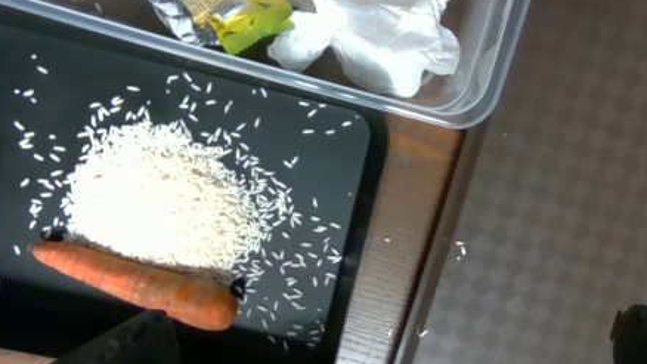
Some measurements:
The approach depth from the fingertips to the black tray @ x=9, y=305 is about 16.2 centimeters.
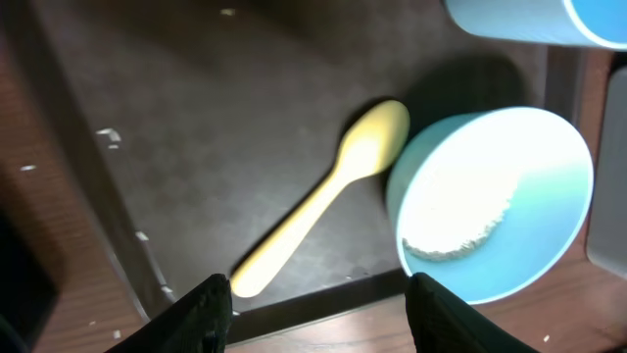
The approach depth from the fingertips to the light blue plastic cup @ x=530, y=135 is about 10.0 centimeters.
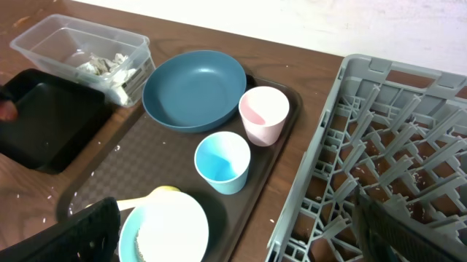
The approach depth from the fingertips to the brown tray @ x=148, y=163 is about 28.6 centimeters.
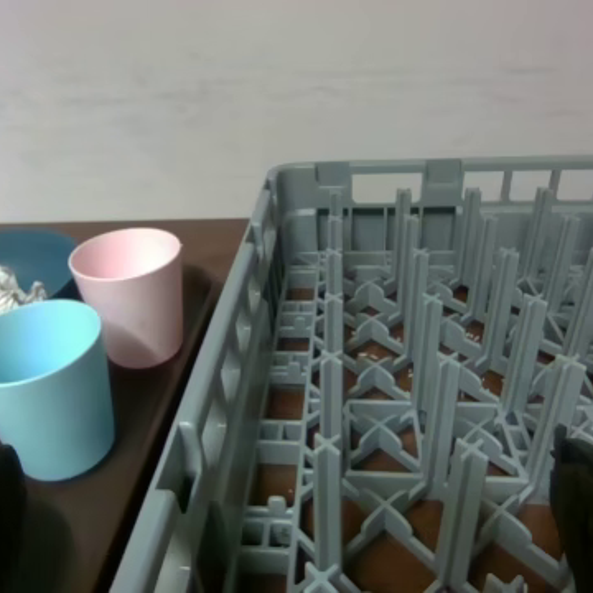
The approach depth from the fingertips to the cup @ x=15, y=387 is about 13.9 centimeters.
